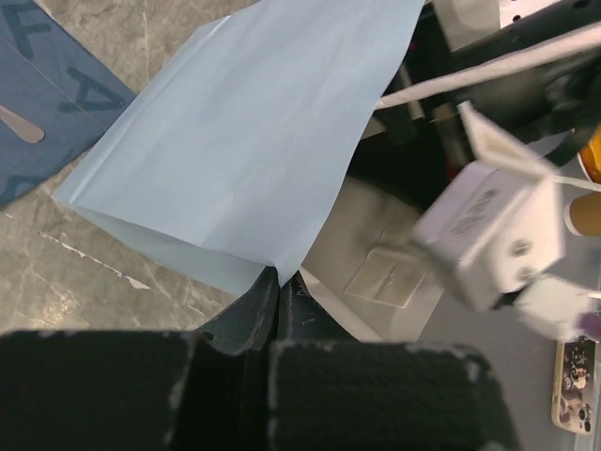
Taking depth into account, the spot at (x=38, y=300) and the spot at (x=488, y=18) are 15.6 inches apart.
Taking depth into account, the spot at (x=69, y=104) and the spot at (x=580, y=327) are 16.7 inches apart.
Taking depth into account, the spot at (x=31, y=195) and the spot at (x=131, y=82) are 5.9 inches apart.
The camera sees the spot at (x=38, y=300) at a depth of 12.5 inches.
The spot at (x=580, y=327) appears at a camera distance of 4.9 inches.
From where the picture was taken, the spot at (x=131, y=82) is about 15.1 inches away.
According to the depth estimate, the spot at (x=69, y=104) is 13.9 inches from the camera.
